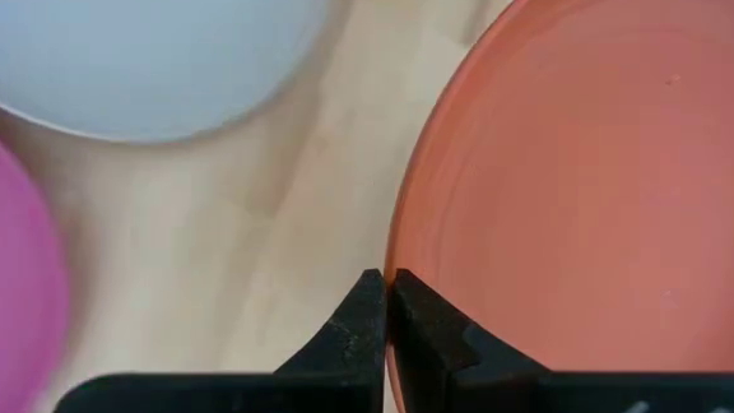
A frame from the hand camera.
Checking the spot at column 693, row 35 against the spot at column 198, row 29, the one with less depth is the spot at column 693, row 35.
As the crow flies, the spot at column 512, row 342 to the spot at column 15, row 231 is 21 cm.
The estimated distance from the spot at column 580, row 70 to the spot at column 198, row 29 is 17 cm.
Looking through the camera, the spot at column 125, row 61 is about 19 cm away.
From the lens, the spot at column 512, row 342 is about 14 cm away.
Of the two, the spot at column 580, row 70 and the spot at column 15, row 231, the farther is the spot at column 15, row 231.
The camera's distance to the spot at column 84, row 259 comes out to 19 cm.
